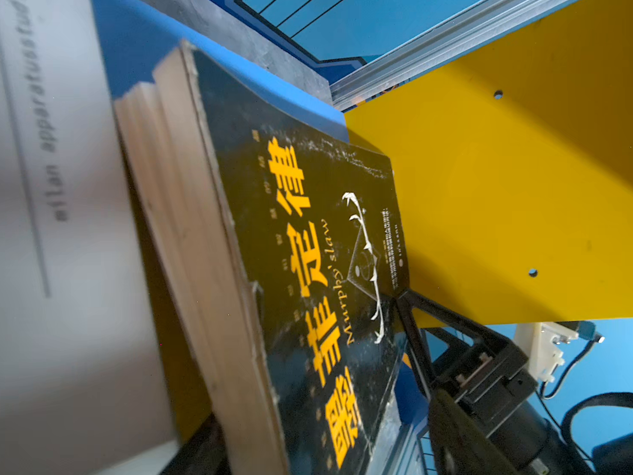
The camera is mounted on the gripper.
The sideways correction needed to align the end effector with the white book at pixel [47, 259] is 2.5 inches to the left.
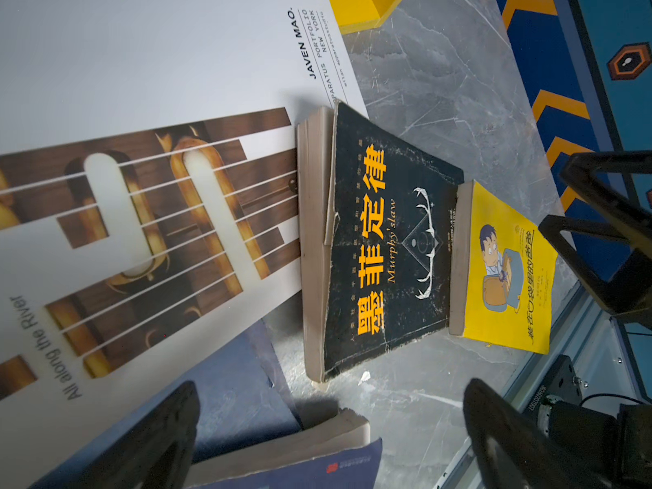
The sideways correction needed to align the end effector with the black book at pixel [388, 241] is 1.7 inches to the right.
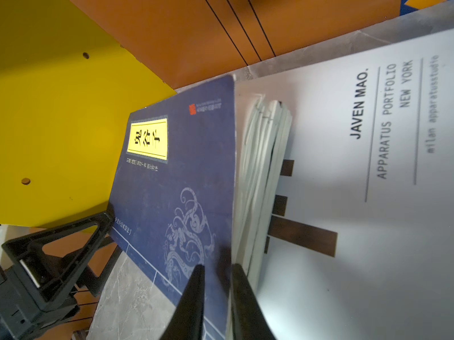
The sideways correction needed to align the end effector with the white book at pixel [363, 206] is 3.1 inches to the right.
